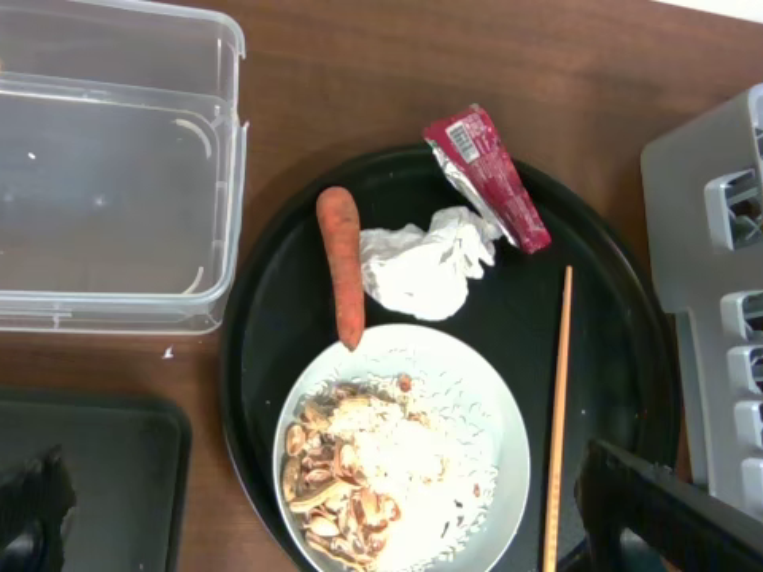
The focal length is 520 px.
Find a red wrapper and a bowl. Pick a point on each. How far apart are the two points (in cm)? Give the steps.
Red wrapper: at (464, 142), depth: about 41.5 cm
Bowl: at (401, 348), depth: about 38.6 cm
Difference in the image plane: about 17.2 cm
Depth difference = 41.5 - 38.6 = 2.9 cm
Straight-line distance = sqrt(difference in the image plane^2 + depth difference^2) = sqrt(17.2^2 + 2.9^2) = 17.4 cm
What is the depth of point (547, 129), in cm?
48.1
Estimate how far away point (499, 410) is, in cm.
38.5
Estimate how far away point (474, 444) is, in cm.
38.4
